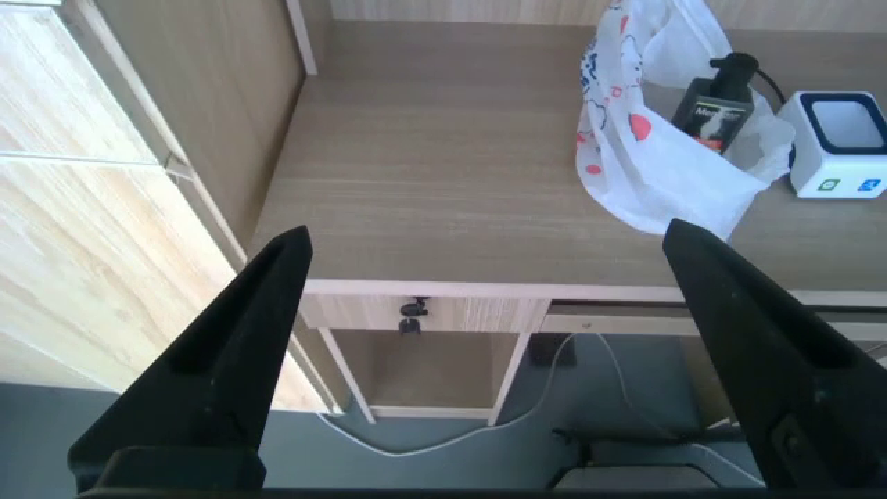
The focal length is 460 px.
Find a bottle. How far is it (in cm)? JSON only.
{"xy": [715, 108], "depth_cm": 45.9}
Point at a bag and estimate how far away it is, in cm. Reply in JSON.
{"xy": [654, 175], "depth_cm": 43.8}
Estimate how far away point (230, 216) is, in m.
0.462
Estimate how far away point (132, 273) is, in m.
0.529
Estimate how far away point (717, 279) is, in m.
0.103
